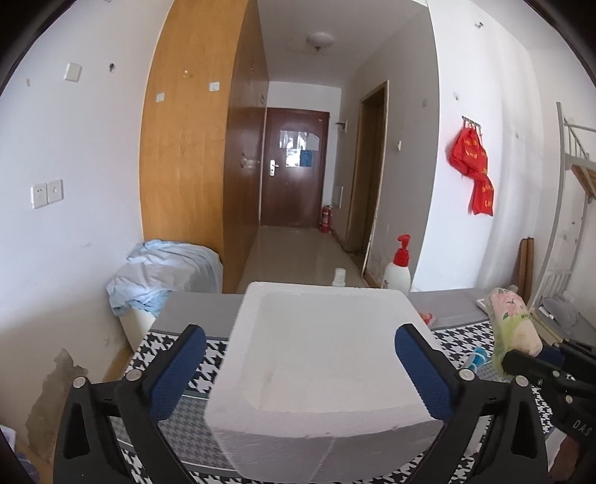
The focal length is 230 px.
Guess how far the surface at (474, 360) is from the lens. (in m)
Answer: 0.226 m
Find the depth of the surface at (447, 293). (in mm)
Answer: 578 mm
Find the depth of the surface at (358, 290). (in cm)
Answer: 25.5 cm
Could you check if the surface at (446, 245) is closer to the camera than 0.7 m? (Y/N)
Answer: N
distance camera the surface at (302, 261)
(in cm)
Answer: 265.5 cm
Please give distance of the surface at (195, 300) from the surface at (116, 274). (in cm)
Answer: 90.4 cm
